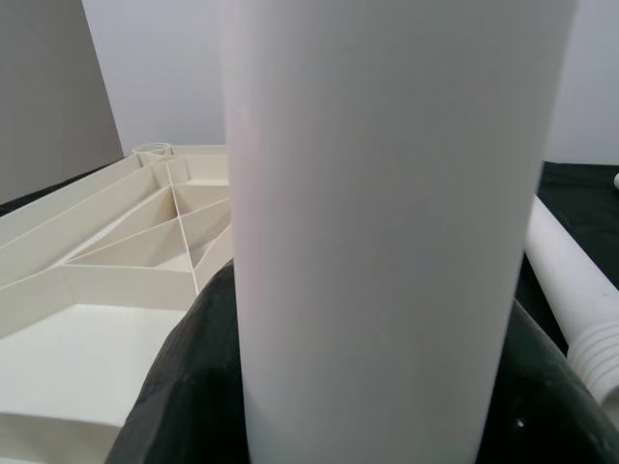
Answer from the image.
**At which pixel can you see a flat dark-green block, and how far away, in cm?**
not in view

